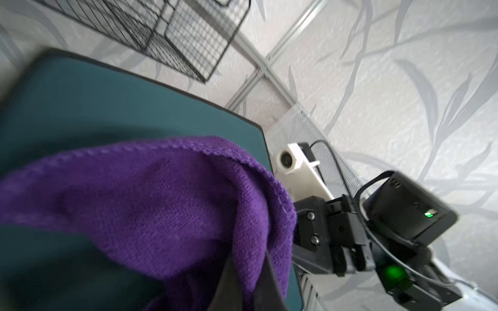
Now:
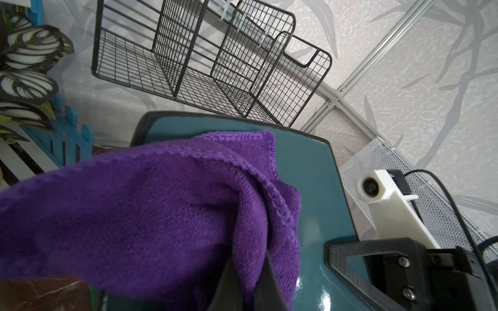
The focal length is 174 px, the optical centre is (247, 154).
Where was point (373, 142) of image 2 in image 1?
[294, 109]
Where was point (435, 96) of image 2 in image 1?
[339, 70]
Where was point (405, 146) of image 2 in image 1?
[317, 113]
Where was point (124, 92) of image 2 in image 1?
out of view
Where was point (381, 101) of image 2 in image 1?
[301, 72]
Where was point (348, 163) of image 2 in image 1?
[273, 129]
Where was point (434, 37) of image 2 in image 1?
[341, 17]
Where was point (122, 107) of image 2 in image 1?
out of view
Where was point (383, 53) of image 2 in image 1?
[304, 26]
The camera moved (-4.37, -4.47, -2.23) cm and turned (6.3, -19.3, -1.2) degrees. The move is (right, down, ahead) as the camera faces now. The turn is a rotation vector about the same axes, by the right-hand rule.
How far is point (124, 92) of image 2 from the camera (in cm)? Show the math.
Match in image 1: out of view, so can't triangulate
Depth ≈ 40.5 cm
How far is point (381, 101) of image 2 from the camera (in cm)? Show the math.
Match in image 1: (301, 72)
Lens distortion: small, but non-square pixels can throw off triangulation
Depth ≈ 63.4 cm
